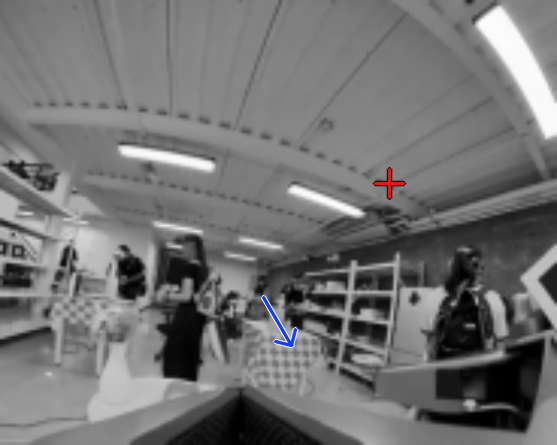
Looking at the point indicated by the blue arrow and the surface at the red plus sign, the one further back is the surface at the red plus sign.
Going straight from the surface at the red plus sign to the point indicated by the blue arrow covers 2.69 m.
